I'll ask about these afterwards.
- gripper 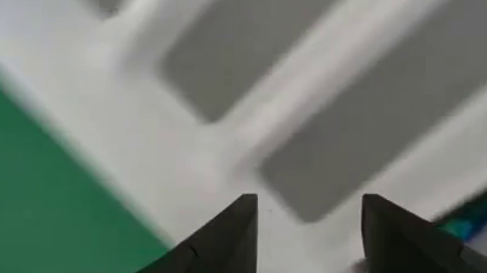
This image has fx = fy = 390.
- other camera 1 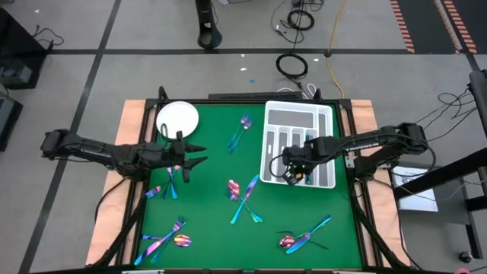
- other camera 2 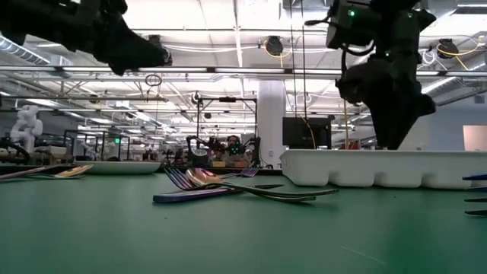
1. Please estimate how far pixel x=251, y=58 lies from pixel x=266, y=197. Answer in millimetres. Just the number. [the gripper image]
57
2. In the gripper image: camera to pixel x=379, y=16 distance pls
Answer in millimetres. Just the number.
129
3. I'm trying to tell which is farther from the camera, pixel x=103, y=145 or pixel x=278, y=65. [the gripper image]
pixel x=103, y=145
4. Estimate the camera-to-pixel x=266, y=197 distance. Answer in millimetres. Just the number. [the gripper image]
161
